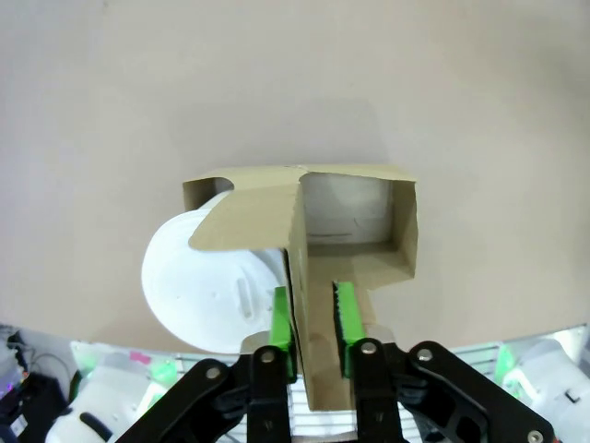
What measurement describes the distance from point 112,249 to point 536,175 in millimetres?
518

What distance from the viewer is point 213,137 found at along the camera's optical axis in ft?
1.089

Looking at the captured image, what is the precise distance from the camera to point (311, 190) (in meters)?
0.339

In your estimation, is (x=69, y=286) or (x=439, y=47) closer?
(x=439, y=47)

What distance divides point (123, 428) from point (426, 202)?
0.554 meters

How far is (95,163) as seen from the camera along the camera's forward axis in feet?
1.116

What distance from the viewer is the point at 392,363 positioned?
101mm

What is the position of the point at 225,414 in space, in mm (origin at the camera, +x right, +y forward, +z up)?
(-22, 94, -60)

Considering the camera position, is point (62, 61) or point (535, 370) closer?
point (62, 61)

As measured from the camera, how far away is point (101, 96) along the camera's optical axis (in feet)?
1.068

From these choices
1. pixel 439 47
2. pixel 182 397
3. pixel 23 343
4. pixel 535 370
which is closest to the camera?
pixel 182 397

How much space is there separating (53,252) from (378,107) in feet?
1.434

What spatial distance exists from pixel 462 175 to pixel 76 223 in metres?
0.458

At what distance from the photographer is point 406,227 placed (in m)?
0.305

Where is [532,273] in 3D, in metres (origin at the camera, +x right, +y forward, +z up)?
(0.303, 0.348, -0.060)

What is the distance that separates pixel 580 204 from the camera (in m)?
0.328

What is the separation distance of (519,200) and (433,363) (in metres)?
0.333

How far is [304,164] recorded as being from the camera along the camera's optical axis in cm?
33.2

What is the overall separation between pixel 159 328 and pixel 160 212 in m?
0.145

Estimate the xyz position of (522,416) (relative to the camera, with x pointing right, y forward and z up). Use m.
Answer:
(0.062, 0.065, -0.052)

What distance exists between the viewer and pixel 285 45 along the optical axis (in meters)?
0.312

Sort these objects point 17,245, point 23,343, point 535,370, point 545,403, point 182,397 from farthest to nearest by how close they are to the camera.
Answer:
1. point 23,343
2. point 535,370
3. point 545,403
4. point 17,245
5. point 182,397

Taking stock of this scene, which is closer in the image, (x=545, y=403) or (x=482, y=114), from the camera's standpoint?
(x=482, y=114)
